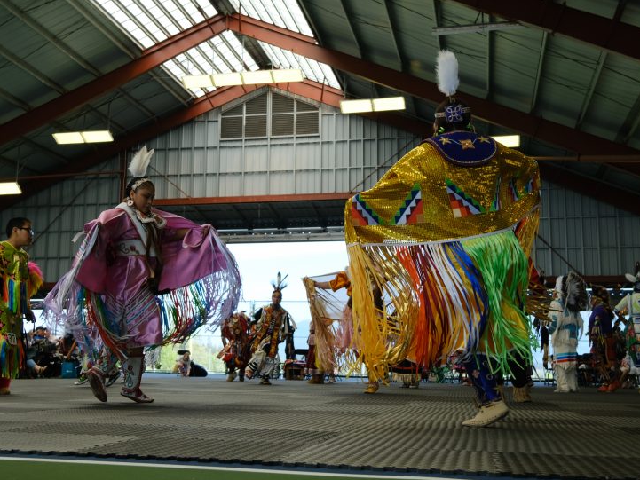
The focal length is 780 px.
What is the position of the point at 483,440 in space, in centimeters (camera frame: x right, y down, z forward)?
(64, 79, 312)

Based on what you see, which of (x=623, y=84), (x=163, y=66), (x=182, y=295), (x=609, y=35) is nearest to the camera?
(x=182, y=295)

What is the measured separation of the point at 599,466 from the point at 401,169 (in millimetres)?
1807

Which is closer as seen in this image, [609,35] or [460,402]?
[460,402]

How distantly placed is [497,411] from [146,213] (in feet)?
9.12

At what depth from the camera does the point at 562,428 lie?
390cm

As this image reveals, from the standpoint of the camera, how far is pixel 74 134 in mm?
19205

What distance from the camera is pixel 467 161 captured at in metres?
3.72

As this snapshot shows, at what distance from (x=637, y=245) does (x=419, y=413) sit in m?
18.6

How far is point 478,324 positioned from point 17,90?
58.2 ft

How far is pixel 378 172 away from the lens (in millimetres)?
22411

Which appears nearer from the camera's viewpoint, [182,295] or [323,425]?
[323,425]

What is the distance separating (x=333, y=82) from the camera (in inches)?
881

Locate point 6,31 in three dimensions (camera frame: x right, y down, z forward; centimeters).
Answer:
(-672, -447, 1651)

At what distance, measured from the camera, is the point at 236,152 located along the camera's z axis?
23.2 meters

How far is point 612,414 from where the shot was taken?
5.35m

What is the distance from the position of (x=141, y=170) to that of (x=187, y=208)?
1902cm

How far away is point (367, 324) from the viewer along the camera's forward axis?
147 inches

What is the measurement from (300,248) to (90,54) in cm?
859

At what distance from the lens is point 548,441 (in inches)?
125

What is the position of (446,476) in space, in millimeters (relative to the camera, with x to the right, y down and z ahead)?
(343, 640, 2136)

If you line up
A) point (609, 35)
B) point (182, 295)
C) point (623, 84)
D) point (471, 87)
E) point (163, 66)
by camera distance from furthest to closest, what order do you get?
point (163, 66) > point (471, 87) > point (623, 84) > point (609, 35) > point (182, 295)

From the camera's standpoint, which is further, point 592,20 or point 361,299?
point 592,20
